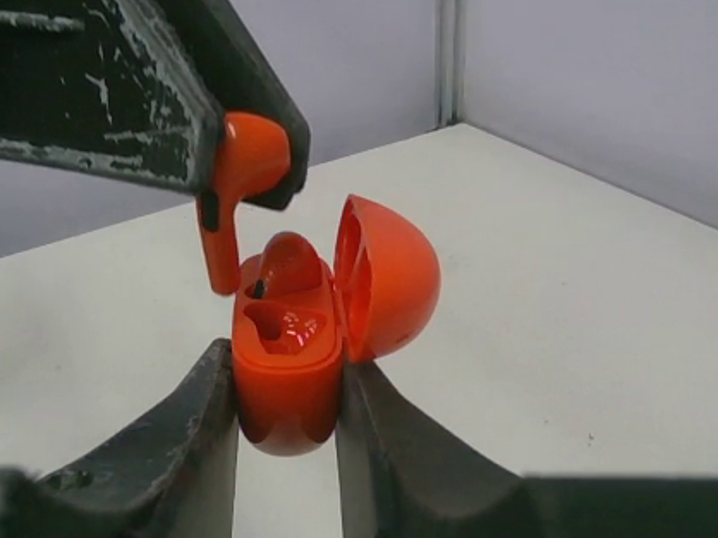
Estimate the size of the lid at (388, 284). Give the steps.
Actual size ≈ 2.8 cm
Opposite edges: (373, 202), (400, 346)
Apparent size = sqrt((400 - 373)^2 + (346 - 202)^2) = 147 px
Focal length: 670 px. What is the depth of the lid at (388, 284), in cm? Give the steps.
Distance = focal length * actual size / apparent size = 670 * 2.8 / 147 = 12.8 cm
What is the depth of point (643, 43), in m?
0.655
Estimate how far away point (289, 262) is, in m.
0.141
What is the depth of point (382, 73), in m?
0.893
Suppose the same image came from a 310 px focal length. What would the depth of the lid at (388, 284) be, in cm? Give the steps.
Distance = focal length * actual size / apparent size = 310 * 2.8 / 147 = 5.9 cm
